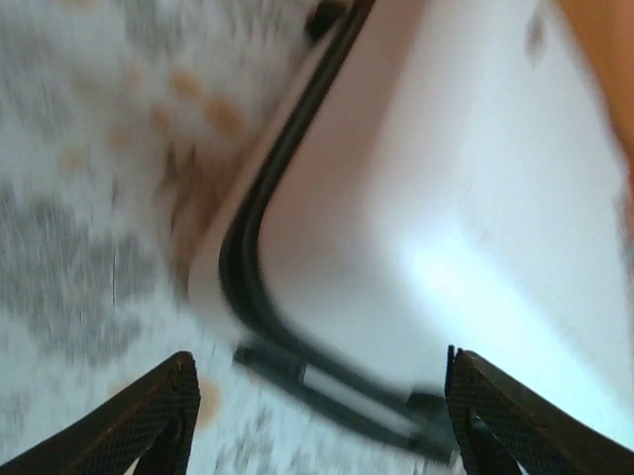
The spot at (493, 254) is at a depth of 6.2 in.
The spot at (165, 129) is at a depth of 12.1 in.
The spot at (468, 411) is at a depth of 3.3 in.
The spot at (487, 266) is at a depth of 6.0 in.
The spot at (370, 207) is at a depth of 5.6 in.
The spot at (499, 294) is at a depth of 6.1 in.
